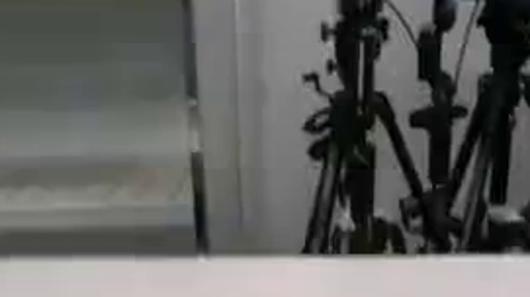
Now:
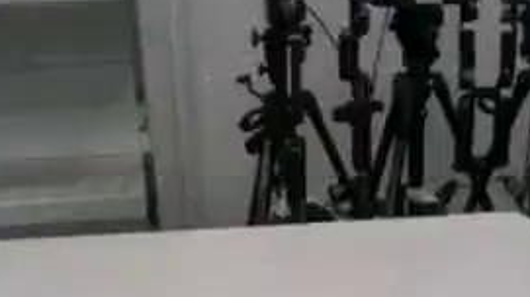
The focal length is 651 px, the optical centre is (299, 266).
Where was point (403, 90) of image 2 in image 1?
[489, 94]
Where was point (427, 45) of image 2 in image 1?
[520, 44]
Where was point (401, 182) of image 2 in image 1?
[482, 198]
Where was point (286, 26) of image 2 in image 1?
[360, 19]
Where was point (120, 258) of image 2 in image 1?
[142, 292]
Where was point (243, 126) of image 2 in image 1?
[308, 128]
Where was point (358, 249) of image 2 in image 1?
[433, 296]
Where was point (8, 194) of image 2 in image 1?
[53, 194]
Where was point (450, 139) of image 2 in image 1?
out of view
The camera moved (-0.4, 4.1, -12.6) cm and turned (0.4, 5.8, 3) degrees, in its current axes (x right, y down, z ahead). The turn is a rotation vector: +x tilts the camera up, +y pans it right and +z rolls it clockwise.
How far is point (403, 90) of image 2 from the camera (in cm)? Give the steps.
In image 1: (489, 94)
Lens distortion: small
With the camera's turn undone = (489, 94) rotated by (-0.4, -5.8, -3) degrees = (410, 95)
Parallax in x = 410 − 403 = 7 px, too small to triangulate
Depth by eye ≈ 130.0 cm
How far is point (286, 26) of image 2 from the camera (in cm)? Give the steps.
In image 1: (360, 19)
Lens distortion: small
With the camera's turn undone = (360, 19) rotated by (-0.4, -5.8, -3) degrees = (281, 24)
Parallax in x = 281 − 286 = -5 px, too small to triangulate
Depth by eye ≈ 110.9 cm
